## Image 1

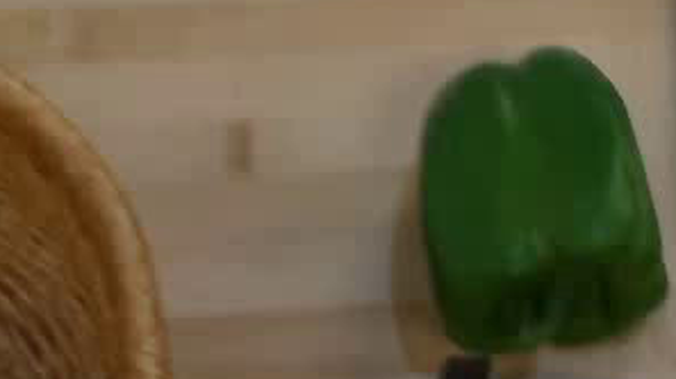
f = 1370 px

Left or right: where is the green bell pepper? right
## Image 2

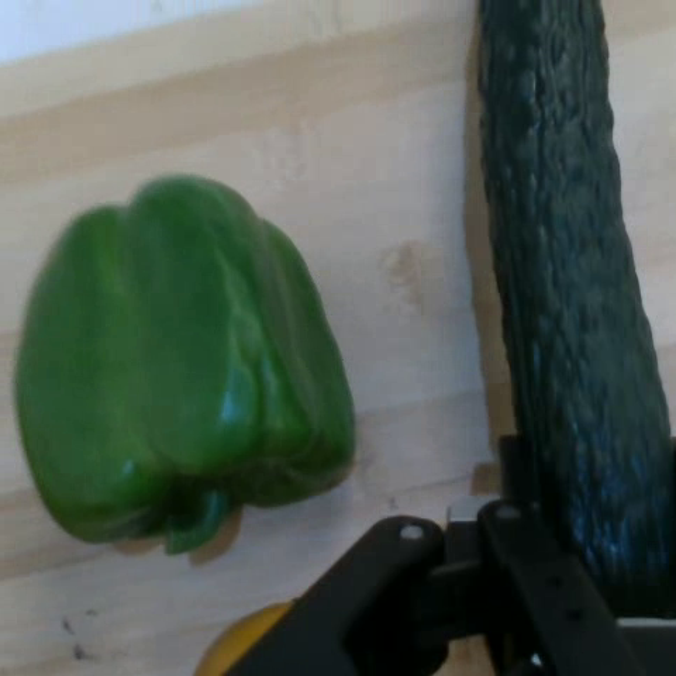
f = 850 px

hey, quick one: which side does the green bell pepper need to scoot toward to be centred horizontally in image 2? right
